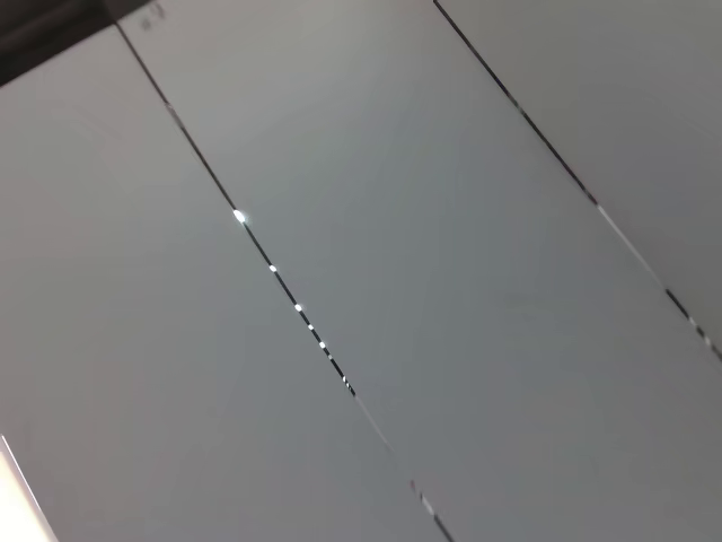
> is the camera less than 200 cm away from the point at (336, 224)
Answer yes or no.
Yes
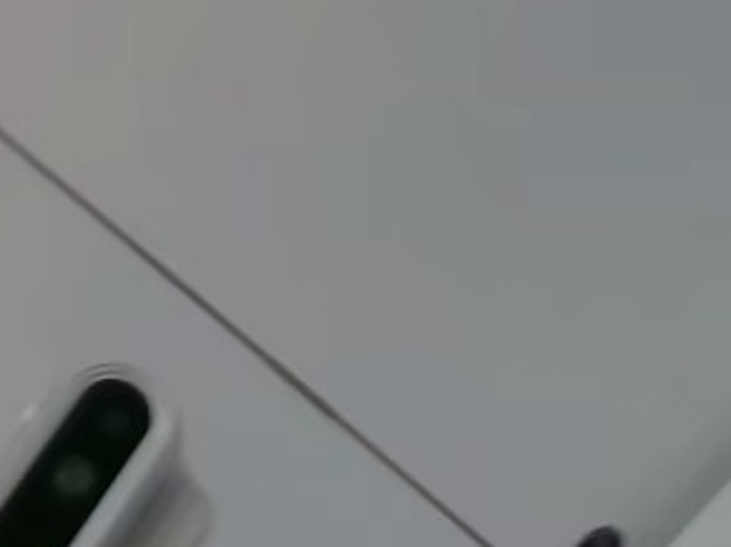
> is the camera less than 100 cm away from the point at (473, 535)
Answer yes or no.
Yes
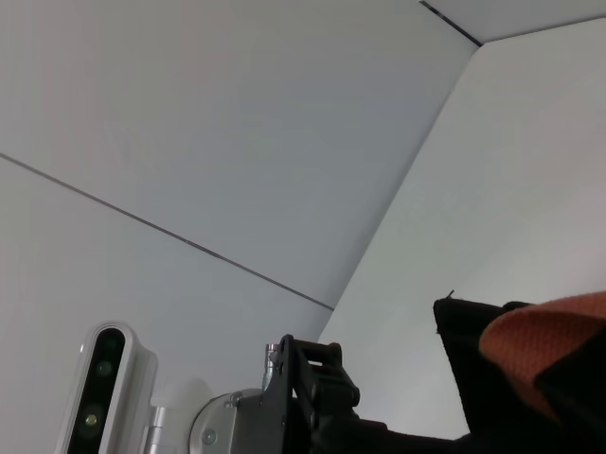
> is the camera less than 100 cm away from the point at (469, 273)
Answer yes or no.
Yes
